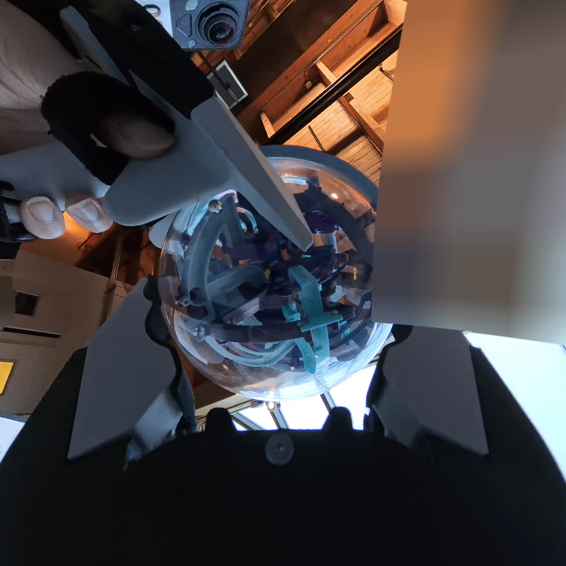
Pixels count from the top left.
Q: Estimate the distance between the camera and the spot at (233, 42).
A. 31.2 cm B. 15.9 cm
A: B
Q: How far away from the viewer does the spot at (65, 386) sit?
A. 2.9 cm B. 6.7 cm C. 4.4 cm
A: B
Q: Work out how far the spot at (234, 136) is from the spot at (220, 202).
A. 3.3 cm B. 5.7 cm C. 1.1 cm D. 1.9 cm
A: A
